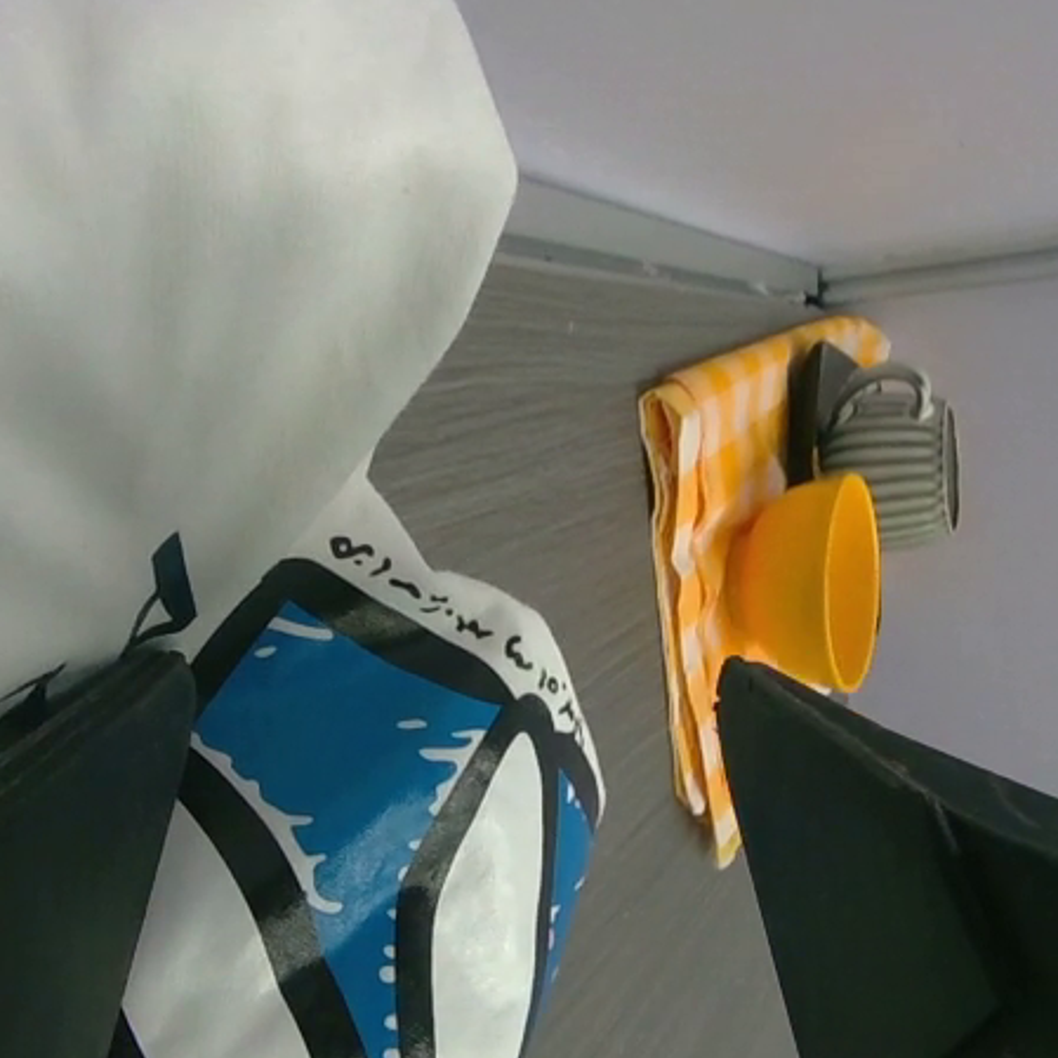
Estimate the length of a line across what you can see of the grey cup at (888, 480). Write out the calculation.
Real size ≈ 11.3 cm
Endpoints: (888, 364), (888, 547)
Apparent size = 547 - 364 = 183 px
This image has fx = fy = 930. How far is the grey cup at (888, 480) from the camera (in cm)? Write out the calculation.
Depth = focal length * real size / apparent size = 930 * 11.3 / 183 = 57.4 cm
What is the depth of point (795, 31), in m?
0.229
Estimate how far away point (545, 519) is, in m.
0.330
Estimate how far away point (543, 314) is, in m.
0.328
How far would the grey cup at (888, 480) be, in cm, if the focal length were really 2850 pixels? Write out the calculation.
Depth = focal length * real size / apparent size = 2850 * 11.3 / 183 = 176.0 cm
